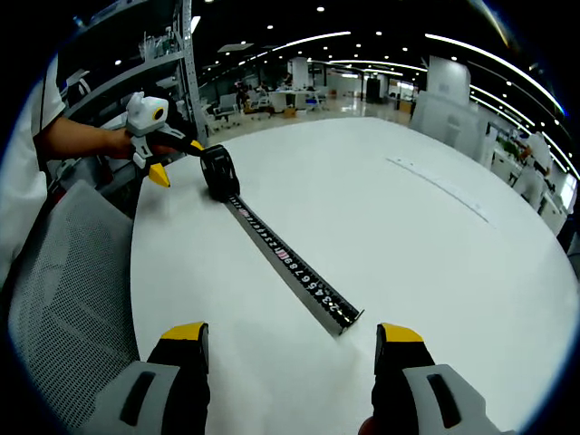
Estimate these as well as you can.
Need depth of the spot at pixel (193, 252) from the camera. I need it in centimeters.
Its depth is about 23 cm.
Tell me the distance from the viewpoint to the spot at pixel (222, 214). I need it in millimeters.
Roughly 293 mm.
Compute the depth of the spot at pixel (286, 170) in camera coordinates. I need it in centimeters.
I'd estimate 38 cm.
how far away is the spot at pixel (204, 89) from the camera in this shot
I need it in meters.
That's 3.92 m.
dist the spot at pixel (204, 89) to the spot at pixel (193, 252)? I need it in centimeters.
Just about 594 cm.
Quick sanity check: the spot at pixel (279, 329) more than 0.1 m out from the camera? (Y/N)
Y
